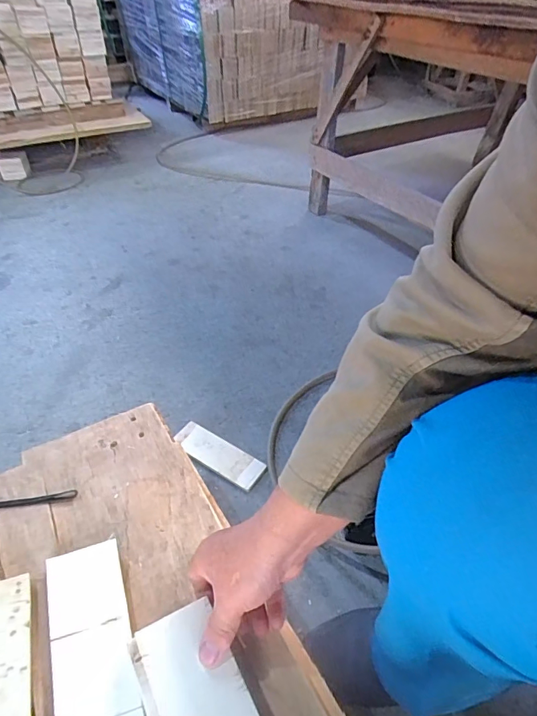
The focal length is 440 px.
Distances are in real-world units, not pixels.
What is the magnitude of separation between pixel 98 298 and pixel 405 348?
1.026 m

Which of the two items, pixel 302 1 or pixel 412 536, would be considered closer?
pixel 412 536

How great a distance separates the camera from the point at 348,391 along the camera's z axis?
0.339 metres

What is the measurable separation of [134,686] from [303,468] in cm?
26.1

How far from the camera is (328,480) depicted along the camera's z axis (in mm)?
340

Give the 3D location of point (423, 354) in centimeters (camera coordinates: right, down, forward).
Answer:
(10.5, -0.3, 29.8)

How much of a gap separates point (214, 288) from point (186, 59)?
4.370 feet

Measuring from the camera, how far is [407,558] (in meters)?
0.270

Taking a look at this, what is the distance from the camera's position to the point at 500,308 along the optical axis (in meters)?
0.259

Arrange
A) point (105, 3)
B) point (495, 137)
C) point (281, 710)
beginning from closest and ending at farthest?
point (281, 710), point (495, 137), point (105, 3)

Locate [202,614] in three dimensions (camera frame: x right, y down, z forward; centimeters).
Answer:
(-6.1, 23.7, 40.7)

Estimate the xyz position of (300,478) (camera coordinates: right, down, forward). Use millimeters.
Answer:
(25, 96, 351)

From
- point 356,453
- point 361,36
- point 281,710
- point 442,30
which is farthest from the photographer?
point 361,36

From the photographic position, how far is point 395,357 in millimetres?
315

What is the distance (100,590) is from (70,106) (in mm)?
1768

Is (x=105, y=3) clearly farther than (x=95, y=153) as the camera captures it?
Yes

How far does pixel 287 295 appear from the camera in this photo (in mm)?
1208

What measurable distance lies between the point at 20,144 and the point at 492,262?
1877mm

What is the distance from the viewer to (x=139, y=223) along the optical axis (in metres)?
1.481

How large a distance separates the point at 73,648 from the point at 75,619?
0.080 feet

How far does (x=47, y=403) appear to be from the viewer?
2.930ft

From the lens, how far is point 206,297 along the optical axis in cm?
118.2

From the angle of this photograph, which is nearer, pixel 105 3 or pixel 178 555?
pixel 178 555
